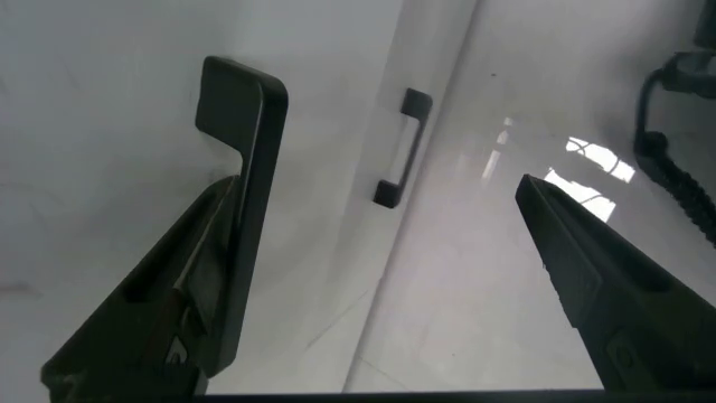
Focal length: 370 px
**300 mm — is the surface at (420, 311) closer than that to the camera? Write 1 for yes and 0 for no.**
0

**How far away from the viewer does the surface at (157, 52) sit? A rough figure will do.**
Its depth is about 117 mm.

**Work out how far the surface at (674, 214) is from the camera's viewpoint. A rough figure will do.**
About 409 mm from the camera.

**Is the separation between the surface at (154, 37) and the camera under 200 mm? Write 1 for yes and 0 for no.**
1

